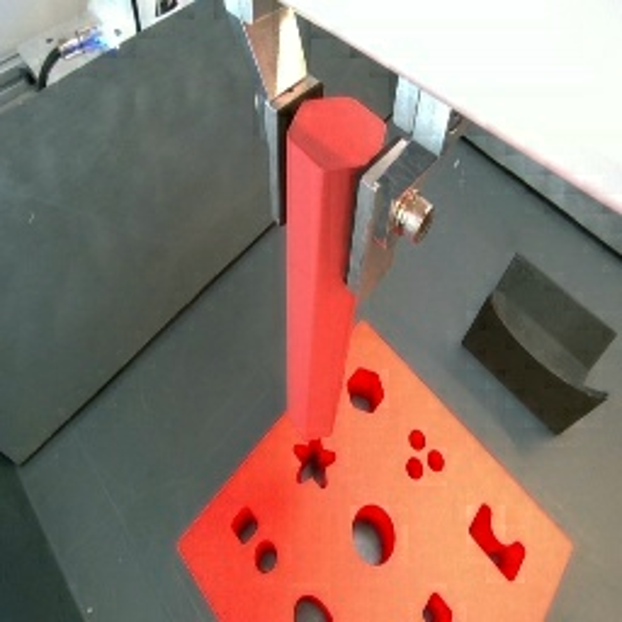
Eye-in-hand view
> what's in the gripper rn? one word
Peg
> At what distance from the camera does pixel (462, 557) appear? Use a full sentence.
The range from the camera to pixel (462, 557) is 30 cm.
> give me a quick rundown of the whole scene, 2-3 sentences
Two gripper fingers hold a long red hexagonal peg upright above an orange-red plate with variously shaped holes, including a star, a hexagon and round ones. A black block with a curved cutout lies to the right on the dark grey surface. A dark panel stands on the left, with some hardware and a cable at the top left.
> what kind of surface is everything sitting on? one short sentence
It's a flat, dark grey surface.
